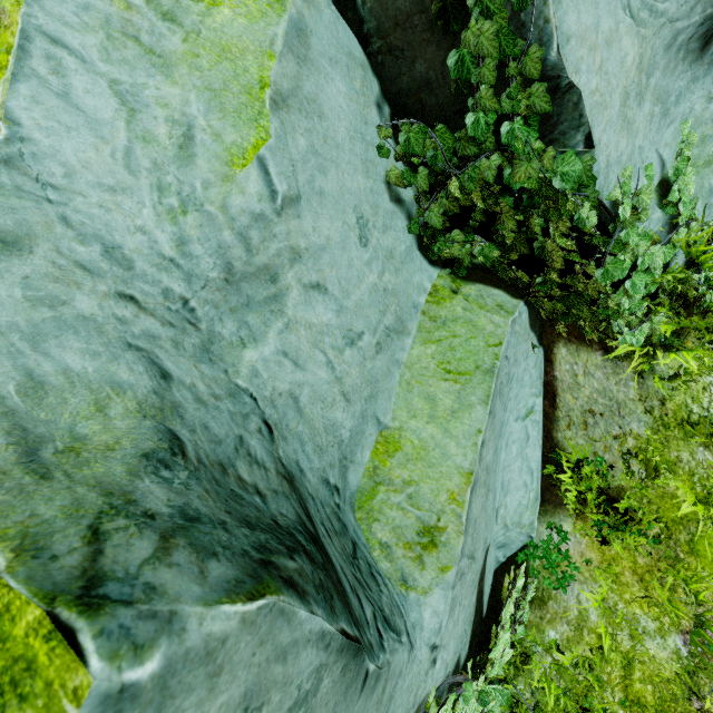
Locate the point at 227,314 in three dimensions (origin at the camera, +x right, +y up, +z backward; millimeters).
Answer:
(-722, 234, -1999)

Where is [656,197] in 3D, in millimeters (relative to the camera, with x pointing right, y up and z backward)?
(2436, 1288, -2893)

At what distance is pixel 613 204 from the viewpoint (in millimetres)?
2707

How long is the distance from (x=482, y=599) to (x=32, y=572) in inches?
147

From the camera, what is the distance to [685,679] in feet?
9.15

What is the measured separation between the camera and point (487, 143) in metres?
2.31

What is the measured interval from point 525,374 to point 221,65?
342 centimetres

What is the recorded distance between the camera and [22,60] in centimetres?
153

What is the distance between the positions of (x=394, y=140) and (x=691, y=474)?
4.03m

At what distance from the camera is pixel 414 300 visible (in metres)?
3.09

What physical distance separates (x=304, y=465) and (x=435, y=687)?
1.77 m

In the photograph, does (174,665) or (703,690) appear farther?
(703,690)

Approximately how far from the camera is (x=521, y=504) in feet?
12.1

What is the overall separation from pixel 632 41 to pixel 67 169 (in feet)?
11.1

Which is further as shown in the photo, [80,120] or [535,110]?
[535,110]

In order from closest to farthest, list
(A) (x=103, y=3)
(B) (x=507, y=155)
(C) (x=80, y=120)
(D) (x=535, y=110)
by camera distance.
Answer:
(C) (x=80, y=120) < (A) (x=103, y=3) < (D) (x=535, y=110) < (B) (x=507, y=155)

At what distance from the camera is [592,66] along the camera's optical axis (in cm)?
218

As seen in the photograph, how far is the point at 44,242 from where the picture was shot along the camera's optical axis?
4.56 ft

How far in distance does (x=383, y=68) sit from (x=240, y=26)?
1068 millimetres

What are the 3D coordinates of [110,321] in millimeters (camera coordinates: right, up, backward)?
(-975, 139, -1415)

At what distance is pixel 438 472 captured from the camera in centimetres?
259

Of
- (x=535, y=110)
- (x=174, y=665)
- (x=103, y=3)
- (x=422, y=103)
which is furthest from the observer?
(x=422, y=103)

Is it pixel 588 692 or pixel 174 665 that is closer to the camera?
pixel 174 665
